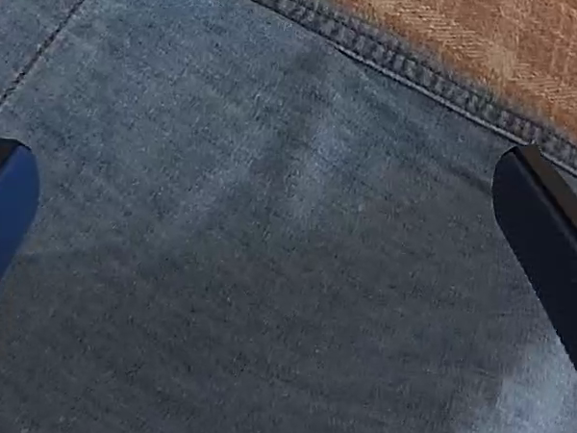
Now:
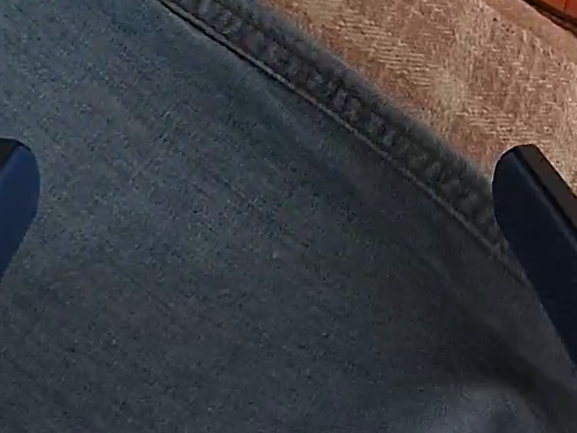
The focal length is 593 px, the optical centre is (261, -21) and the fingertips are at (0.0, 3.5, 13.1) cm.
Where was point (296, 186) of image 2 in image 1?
[370, 147]
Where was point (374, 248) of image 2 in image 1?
[445, 193]
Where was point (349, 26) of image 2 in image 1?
[408, 12]
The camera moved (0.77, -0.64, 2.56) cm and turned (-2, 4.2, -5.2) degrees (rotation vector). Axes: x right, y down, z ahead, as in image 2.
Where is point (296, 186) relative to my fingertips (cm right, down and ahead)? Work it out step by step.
Same point in image 1: (370, 147)
Lens distortion: small
With the camera's turn undone = (370, 147) rotated by (2, -4.2, 5.2) degrees = (310, 130)
Parallax in y = 130 − 186 = -56 px
Pixels from centre = 130 − (-21) = 151 px
Depth = (focal length × move down − pixels from centre × move ahead) / parallax = (593 × (-0.64) − 151 × 2.56) / (-56) = (-379.52 − 386.56) / (-56) = -766.08 / (-56) = 13.7 cm
Right of the camera ≈ 0.8 cm
Down from the camera ≈ 5.0 cm
Offset = (right, down, depth) − fingertips = (0.8, 5.0, 13.7) − (0.0, 3.5, 13.1) = (0.8, 1.5, 0.6) cm
Is that point where the fingertips would close? maybe
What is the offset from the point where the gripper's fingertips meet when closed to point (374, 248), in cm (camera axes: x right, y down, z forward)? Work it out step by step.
Same point in image 1: (445, 193)
Lens distortion: large, but it mostly cancels out here
With the camera's turn undone = (445, 193) rotated by (2, -4.2, 5.2) degrees = (378, 180)
Parallax in y = 180 − 248 = -68 px
Pixels from centre = 180 − (-21) = 201 px
Depth = (focal length × move down − pixels from centre × move ahead) / parallax = (593 × (-0.64) − 201 × 2.56) / (-68) = (-379.52 − 514.56) / (-68) = -894.08 / (-68) = 13.1 cm
Right of the camera ≈ 2.8 cm
Down from the camera ≈ 6.5 cm
Offset = (right, down, depth) − fingertips = (2.8, 6.5, 13.1) − (0.0, 3.5, 13.1) = (2.8, 3.0, 0.0) cm
Is that point where the fingertips would close? no
